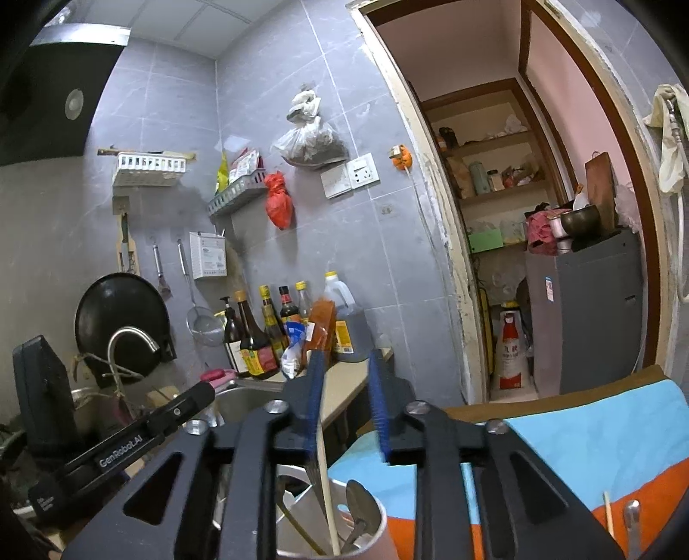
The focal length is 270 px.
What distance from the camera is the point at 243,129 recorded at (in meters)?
0.884

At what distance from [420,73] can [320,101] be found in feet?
5.304

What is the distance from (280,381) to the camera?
2.262ft

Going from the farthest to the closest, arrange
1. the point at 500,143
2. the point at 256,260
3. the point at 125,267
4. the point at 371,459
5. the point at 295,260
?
1. the point at 500,143
2. the point at 256,260
3. the point at 295,260
4. the point at 125,267
5. the point at 371,459

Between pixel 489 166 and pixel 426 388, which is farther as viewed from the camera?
pixel 489 166

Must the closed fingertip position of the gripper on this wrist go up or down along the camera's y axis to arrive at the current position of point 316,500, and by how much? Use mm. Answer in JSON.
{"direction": "down", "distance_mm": 109}

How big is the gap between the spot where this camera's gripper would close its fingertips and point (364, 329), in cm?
59.4

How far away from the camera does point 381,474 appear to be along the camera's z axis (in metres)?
0.251

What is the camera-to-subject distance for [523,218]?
1.530 m

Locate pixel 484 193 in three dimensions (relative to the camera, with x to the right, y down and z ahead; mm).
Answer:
(1010, -671, 1600)

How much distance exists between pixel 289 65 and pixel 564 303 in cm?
138.9

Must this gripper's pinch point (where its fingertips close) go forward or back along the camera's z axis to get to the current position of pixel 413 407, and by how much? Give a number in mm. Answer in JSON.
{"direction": "back", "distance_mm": 52}

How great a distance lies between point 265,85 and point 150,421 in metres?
1.142

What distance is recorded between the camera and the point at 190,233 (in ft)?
2.632

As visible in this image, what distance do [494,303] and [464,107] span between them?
1.514m

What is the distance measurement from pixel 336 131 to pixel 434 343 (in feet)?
2.240

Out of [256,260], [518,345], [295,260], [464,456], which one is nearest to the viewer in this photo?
[464,456]

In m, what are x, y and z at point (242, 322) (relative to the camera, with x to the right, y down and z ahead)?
(-0.297, 0.103, 0.745)

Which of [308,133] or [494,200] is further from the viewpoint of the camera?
[494,200]

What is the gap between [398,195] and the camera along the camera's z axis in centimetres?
66.3

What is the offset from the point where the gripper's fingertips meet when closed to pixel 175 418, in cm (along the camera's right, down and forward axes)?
(-11.5, 5.3, 1.0)

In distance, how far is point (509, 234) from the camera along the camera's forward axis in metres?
1.560

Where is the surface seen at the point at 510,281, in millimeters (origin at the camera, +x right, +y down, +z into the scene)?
(1170, -43, 1578)

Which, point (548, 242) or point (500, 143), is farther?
point (500, 143)

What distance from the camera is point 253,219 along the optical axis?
925 mm

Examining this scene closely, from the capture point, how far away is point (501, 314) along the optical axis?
148.3cm

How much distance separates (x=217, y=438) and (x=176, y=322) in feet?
2.692
